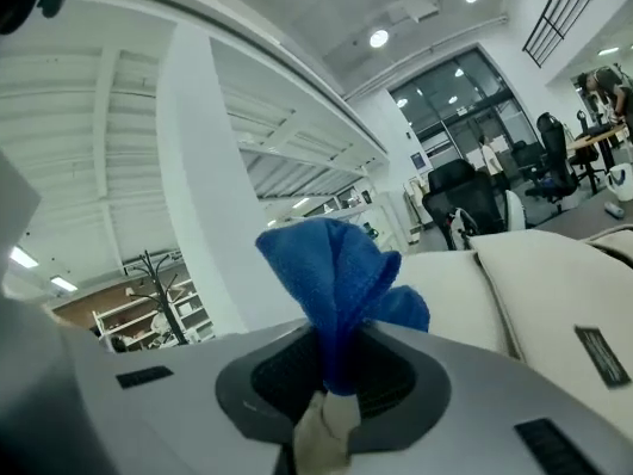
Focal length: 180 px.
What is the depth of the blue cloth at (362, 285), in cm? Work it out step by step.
Real size: about 5.7 cm
Edges: (306, 314), (398, 268)
Apparent size = sqrt((398 - 306)^2 + (314 - 268)^2) = 103 px
Distance = focal length * real size / apparent size = 180 * 5.7 / 103 = 10.0 cm
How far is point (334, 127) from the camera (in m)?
2.304
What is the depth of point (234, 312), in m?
0.387
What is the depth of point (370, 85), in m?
4.534
